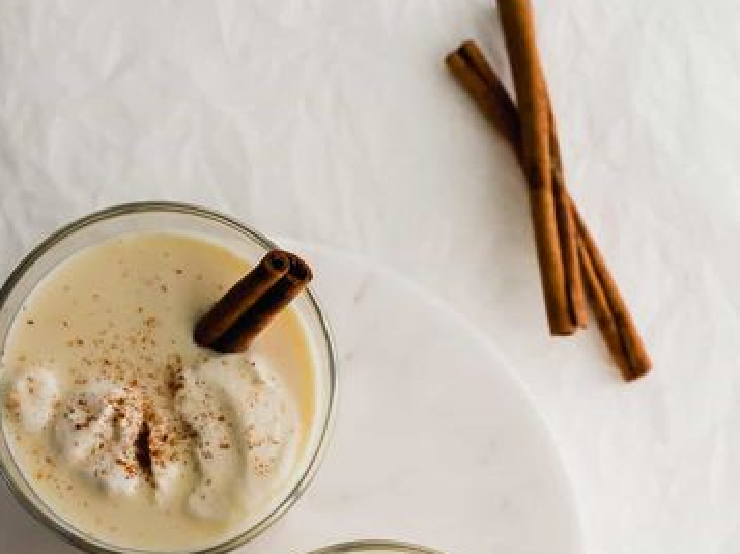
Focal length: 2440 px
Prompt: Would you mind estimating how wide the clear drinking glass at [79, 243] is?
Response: 0.086 meters

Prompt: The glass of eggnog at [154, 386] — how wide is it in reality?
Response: 0.085 meters

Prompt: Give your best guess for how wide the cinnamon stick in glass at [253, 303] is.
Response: 0.012 meters

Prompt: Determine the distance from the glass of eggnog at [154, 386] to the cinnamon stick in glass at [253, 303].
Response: 0.035 meters

